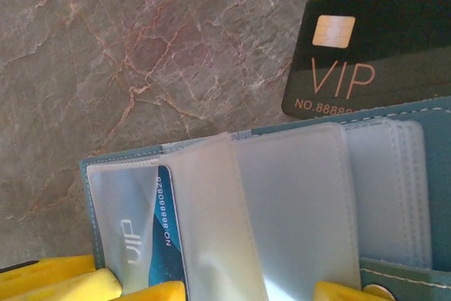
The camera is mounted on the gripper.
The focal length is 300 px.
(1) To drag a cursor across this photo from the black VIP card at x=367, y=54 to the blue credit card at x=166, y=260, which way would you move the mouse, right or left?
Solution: left
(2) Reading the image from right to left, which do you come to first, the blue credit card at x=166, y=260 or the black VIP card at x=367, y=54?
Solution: the black VIP card
